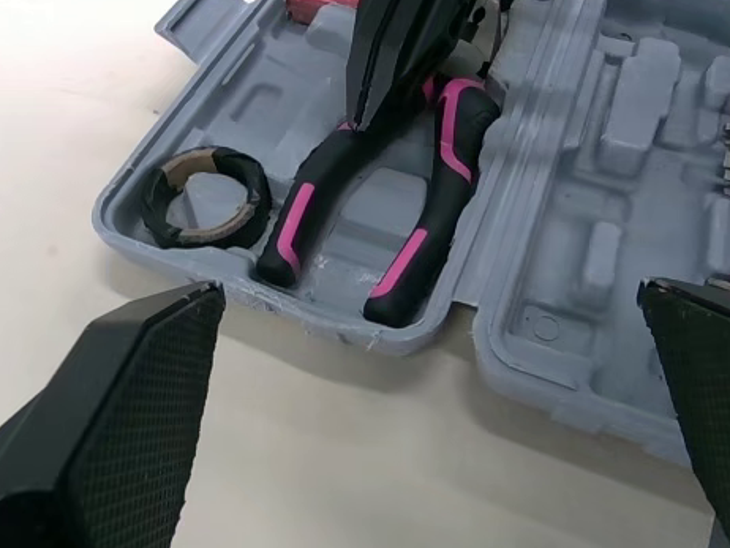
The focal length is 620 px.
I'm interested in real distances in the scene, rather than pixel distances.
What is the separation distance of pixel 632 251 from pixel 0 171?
227 mm

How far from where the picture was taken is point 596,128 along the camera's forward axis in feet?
0.69

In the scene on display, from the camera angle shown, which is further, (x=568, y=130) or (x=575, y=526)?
(x=568, y=130)

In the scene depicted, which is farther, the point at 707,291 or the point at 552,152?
the point at 552,152

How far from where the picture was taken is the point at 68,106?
253 mm

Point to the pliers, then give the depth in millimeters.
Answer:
[441,215], 192 millimeters

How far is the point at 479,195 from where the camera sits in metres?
0.20

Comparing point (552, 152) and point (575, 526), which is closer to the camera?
point (575, 526)

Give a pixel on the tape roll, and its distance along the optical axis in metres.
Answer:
(204, 191), 0.214 metres

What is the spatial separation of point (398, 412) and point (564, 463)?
0.149ft

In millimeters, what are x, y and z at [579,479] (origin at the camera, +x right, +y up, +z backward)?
(55, -53, -159)

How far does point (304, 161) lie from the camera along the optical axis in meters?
0.21

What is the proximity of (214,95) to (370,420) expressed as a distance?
0.457ft

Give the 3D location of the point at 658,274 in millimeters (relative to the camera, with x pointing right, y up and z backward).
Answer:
(88, 0, -183)

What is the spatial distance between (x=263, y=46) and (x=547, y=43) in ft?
0.38

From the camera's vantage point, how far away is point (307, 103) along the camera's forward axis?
231 mm

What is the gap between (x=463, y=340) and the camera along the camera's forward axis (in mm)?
180

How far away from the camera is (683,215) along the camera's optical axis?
7.59 inches

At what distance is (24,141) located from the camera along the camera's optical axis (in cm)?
24.4
